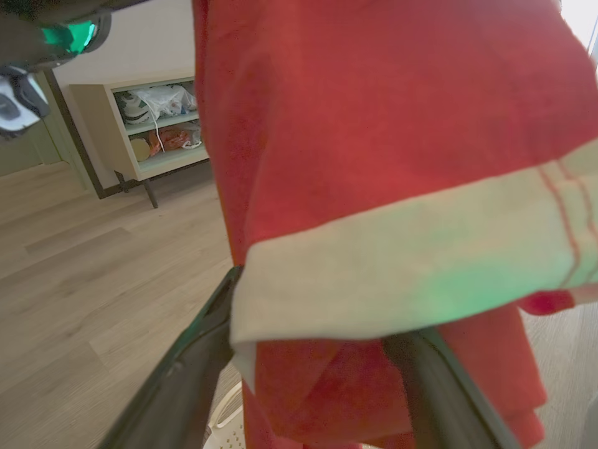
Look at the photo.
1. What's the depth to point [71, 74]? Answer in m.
1.29 meters
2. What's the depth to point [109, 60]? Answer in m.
1.38 meters
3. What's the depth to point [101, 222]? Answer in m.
1.30 meters
